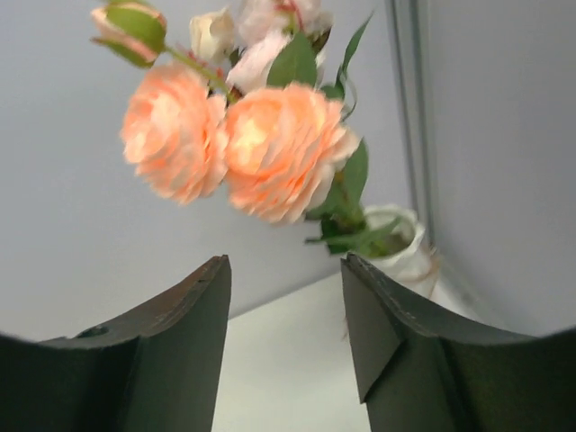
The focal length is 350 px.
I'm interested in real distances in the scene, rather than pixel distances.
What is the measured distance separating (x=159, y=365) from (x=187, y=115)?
13.2 centimetres

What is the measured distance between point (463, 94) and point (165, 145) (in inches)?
12.68

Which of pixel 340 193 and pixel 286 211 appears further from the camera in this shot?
pixel 340 193

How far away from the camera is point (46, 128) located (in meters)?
0.351

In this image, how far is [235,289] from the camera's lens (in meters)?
0.559

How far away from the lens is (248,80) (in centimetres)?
22.0

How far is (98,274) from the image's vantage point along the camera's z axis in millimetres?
473

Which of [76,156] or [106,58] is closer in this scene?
[106,58]

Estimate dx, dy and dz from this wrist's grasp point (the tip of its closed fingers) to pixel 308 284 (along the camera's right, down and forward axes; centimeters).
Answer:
(3.4, 9.1, 44.5)

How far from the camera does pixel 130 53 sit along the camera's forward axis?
0.518 feet

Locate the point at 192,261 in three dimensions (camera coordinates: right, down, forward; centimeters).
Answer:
(-13.9, 5.8, 50.3)

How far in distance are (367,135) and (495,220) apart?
0.184 meters

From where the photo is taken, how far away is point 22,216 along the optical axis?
15.64 inches

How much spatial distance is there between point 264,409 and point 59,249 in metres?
0.332

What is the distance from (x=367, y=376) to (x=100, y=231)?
1.375ft

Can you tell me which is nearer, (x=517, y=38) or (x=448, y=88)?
(x=517, y=38)

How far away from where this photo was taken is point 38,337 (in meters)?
0.512

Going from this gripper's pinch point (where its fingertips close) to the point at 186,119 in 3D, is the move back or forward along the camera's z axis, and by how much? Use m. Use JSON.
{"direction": "forward", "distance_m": 0.022}

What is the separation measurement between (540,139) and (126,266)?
490 millimetres

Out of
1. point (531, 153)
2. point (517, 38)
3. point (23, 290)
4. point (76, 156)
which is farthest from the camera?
point (23, 290)

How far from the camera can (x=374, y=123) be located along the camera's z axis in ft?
1.481

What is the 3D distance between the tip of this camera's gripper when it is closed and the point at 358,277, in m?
0.038

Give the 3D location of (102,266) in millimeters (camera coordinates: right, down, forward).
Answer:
(-251, 62, 468)

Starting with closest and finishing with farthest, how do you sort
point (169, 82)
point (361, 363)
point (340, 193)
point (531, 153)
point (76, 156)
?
point (361, 363)
point (169, 82)
point (340, 193)
point (531, 153)
point (76, 156)

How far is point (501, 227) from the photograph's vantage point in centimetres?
39.6

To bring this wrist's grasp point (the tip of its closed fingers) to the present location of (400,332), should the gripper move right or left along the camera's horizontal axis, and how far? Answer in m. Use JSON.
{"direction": "right", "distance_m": 0.025}

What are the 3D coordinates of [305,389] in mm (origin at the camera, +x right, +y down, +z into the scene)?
(22, 223, 462)
